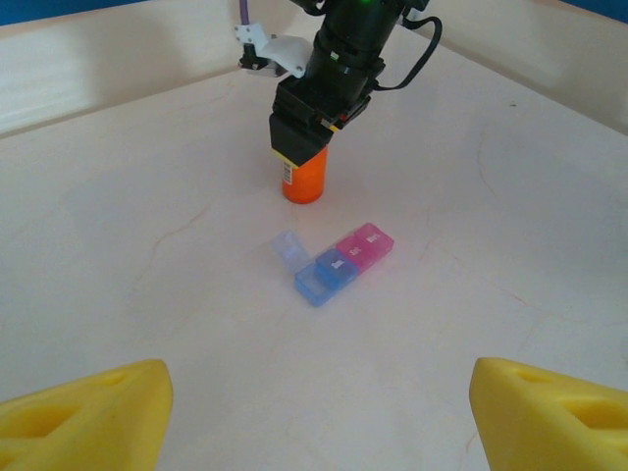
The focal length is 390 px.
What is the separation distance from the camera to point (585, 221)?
1.603 ft

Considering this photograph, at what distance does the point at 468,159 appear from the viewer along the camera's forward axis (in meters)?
0.557

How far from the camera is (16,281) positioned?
38.2 centimetres

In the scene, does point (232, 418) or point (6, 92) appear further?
point (6, 92)

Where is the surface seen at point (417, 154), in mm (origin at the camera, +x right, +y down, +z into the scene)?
(149, -117, 558)

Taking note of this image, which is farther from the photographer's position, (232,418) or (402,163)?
(402,163)

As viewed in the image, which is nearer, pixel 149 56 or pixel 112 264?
pixel 112 264

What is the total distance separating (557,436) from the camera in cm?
6.2

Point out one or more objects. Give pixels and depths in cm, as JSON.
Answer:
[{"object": "containers", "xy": [343, 265], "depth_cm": 39.1}]

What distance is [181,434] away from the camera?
302mm

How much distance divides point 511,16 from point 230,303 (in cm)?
76.3

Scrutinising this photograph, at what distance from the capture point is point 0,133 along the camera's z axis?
53.3cm

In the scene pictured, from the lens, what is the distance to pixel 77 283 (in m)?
0.385

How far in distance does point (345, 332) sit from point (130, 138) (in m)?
0.408

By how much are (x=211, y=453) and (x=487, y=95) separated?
0.690 metres

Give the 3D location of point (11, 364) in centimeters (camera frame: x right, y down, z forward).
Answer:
(-26.1, 11.2, 32.9)

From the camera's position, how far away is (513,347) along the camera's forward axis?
36.8 centimetres

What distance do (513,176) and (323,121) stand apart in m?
0.332
